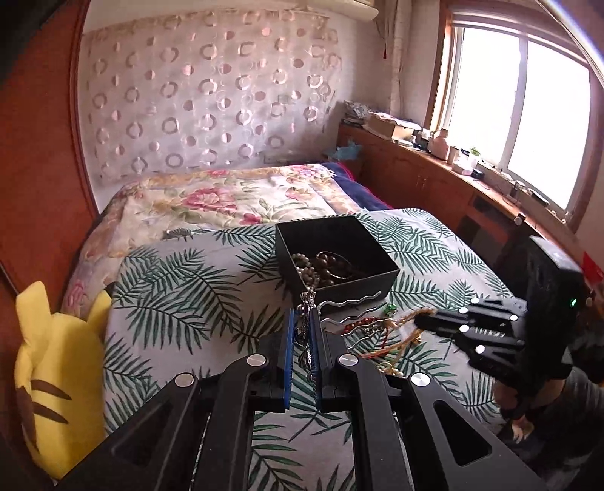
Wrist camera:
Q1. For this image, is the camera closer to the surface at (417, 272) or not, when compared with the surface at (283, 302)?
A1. No

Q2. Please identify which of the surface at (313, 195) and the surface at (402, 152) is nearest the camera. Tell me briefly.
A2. The surface at (313, 195) is nearer.

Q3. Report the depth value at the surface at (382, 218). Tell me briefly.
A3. Roughly 47.4 centimeters from the viewpoint.

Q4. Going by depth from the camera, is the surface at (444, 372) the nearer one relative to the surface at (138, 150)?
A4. Yes

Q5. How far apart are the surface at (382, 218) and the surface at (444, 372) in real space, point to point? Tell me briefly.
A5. Just about 33.9 centimeters.

